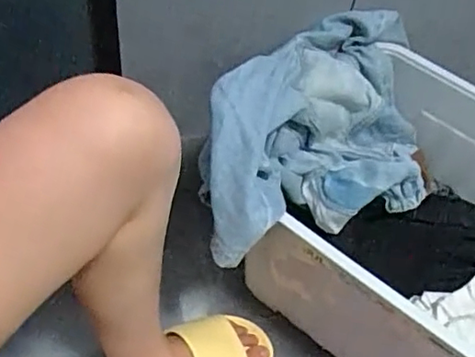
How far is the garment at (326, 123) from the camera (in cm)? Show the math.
Opposite edges: (200, 197), (413, 128)
Physical span ~ 25.6 cm
Apparent span = sqrt((413 - 200)**2 + (197 - 128)**2) = 224 px
Focal length ~ 580 px
Distance = focal length * physical span / apparent span = 580 * 25.6 / 224 = 66.3 cm
